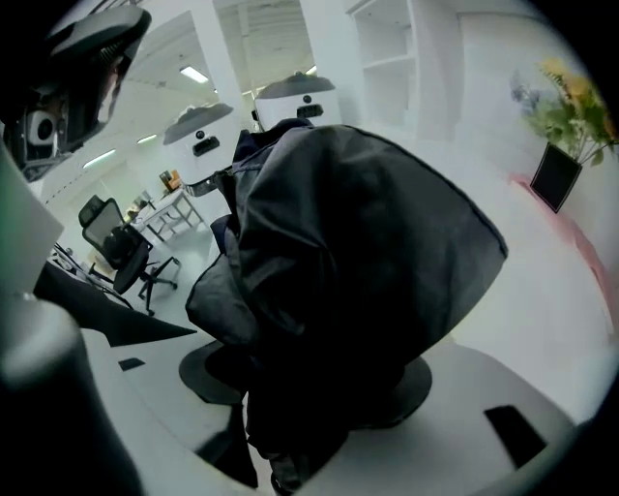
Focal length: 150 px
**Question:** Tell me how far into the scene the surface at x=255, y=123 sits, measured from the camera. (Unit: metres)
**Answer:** 0.874 m

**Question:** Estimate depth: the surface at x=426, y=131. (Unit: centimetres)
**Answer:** 30.5 cm

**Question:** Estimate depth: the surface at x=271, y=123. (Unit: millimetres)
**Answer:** 742 mm

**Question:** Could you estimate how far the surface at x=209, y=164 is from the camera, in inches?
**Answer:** 29.3 in

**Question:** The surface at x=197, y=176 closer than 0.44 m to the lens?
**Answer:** no

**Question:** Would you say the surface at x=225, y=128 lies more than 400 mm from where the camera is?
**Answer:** yes

